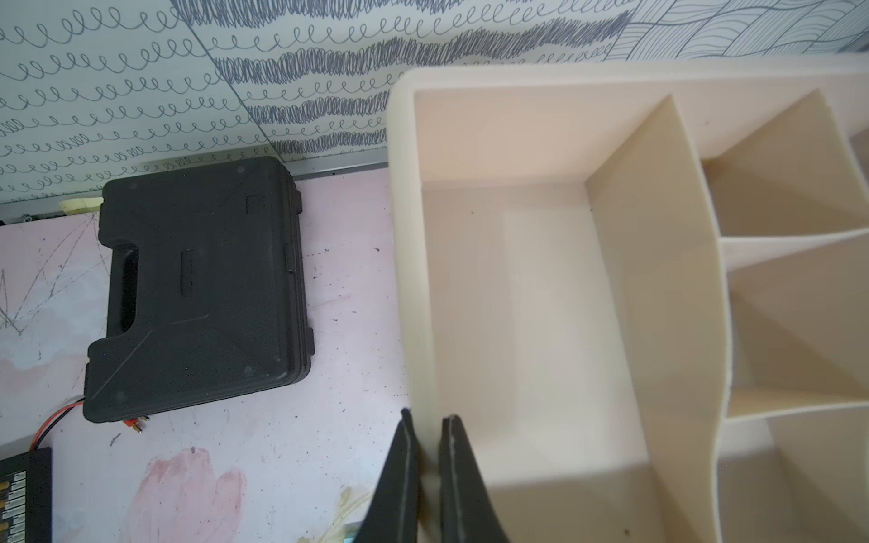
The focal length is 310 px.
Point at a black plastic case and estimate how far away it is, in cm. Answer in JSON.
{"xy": [209, 334], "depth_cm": 28.5}
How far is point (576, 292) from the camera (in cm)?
15.5
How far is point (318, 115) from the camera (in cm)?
35.7
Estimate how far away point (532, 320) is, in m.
0.151
